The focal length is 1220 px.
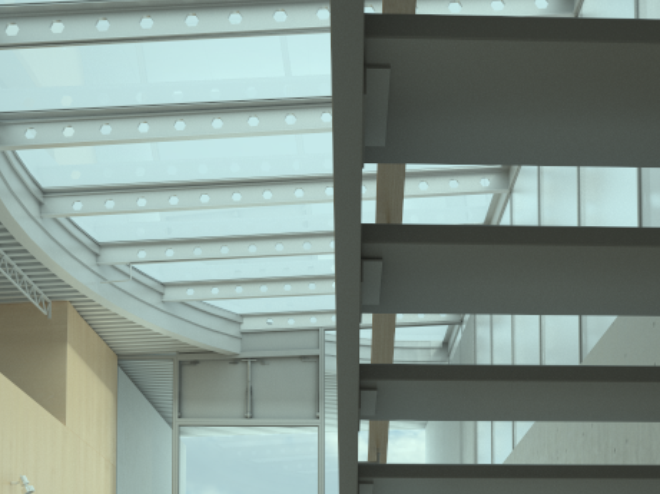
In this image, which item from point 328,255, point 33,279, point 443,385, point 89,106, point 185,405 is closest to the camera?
point 443,385

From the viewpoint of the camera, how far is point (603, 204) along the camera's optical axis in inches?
306

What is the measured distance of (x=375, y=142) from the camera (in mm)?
2395

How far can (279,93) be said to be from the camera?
1052 centimetres

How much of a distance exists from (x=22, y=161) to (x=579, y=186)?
5322 millimetres

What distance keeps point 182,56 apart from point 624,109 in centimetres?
781

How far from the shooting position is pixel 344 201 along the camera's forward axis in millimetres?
2267

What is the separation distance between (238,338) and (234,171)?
5.38 metres

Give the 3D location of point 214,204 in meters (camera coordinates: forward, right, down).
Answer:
(12.29, -1.10, -0.37)

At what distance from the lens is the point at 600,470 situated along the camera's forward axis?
3.26 metres

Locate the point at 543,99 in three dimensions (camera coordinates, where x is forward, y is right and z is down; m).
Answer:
(2.23, 0.37, -0.24)

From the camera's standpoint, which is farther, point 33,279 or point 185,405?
point 185,405

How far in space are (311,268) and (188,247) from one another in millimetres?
1856

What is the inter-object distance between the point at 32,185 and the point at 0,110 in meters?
1.51

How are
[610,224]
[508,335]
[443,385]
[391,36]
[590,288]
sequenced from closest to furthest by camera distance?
[391,36] < [590,288] < [443,385] < [610,224] < [508,335]

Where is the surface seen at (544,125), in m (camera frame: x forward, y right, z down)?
(2.32, 0.39, -0.21)

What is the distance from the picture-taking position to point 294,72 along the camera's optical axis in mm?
10166

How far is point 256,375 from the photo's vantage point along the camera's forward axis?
55.8 ft

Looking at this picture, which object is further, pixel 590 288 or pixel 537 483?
pixel 537 483

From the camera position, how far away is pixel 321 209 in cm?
1322

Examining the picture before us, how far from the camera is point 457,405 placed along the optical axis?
123 inches

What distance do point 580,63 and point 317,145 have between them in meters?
9.52
